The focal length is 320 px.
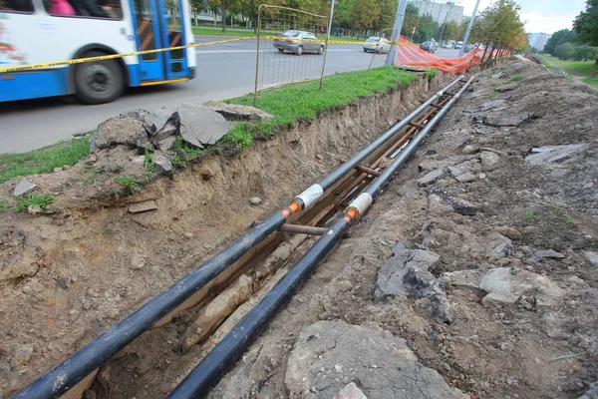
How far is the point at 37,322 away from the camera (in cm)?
308

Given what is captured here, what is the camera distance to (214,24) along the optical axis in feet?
106

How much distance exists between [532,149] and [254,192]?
533 centimetres

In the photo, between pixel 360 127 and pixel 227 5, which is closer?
pixel 360 127

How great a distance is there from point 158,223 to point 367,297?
2.78 meters

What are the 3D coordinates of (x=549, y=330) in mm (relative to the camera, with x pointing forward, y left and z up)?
(2479, -1934, -1011)

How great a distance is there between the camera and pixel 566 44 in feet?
191

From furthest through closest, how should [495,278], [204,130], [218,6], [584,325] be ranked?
[218,6], [204,130], [495,278], [584,325]

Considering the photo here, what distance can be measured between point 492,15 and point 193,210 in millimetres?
30227

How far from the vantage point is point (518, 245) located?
3604 millimetres

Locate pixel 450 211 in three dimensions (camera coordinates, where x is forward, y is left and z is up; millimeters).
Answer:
(4391, -2077, -170)

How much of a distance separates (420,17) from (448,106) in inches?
2712

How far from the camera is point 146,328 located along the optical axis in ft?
8.95

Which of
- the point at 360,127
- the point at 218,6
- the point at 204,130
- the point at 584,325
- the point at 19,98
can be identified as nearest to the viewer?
the point at 584,325

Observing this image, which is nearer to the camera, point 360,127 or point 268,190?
point 268,190

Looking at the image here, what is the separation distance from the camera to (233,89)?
360 inches

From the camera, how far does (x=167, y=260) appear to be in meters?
4.07

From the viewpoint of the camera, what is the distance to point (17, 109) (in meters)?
6.53

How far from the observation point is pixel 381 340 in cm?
246

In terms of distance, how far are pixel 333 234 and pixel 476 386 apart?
2.27 metres

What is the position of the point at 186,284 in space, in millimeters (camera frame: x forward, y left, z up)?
(3080, 1075, -817)

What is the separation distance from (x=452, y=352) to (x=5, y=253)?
4.05 metres
